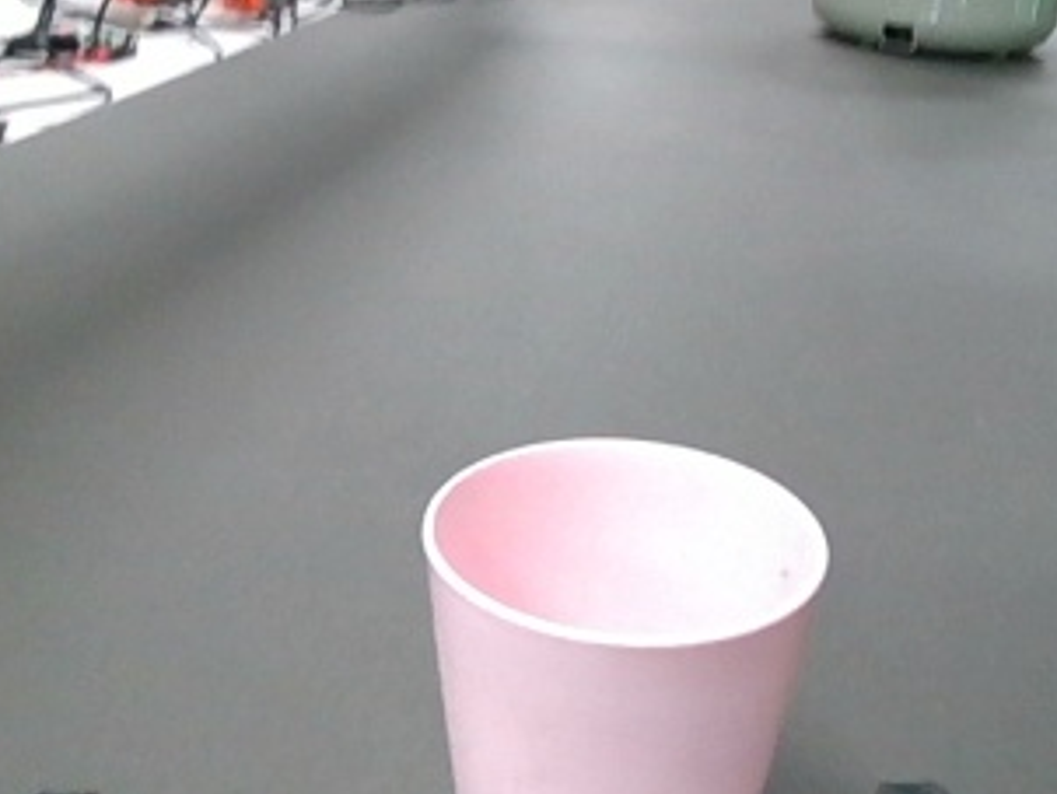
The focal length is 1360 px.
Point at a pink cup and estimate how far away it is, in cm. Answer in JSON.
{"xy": [624, 585], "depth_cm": 28.5}
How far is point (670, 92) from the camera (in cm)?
106.7
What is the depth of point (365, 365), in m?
0.528
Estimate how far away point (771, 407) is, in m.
0.514
